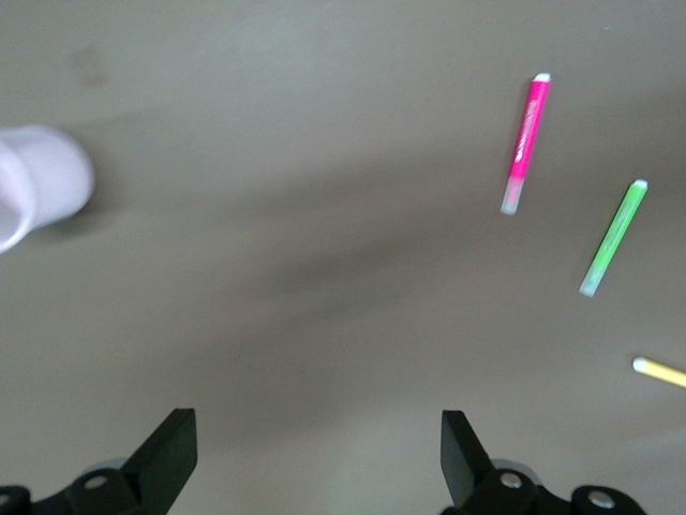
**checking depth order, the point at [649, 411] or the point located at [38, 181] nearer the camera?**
the point located at [38, 181]

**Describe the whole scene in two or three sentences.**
A plain grey-brown surface is seen from above, with black gripper fingers at the bottom edge. A pink marker, a green marker and a partly visible yellow one lie on the right side. A whitish cup-like container is cut off by the left edge.

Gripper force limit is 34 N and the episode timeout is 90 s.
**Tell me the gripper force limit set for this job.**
The gripper force limit is 34 N.

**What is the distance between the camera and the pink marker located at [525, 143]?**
approx. 40.4 centimeters

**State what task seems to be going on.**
The gripper seems to be set up to pick up the markers, perhaps to put them in the cup.

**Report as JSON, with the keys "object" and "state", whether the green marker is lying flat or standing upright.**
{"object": "green marker", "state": "lying flat"}

